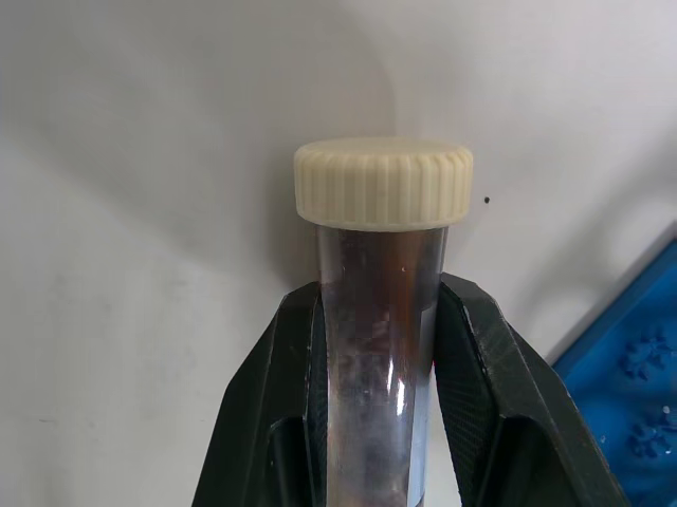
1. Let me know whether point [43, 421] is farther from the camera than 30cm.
no
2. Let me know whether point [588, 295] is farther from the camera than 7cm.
yes
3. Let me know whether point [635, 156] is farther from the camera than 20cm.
no
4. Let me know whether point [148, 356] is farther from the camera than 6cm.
yes
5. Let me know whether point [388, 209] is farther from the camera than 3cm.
yes
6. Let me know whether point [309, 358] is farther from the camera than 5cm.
yes
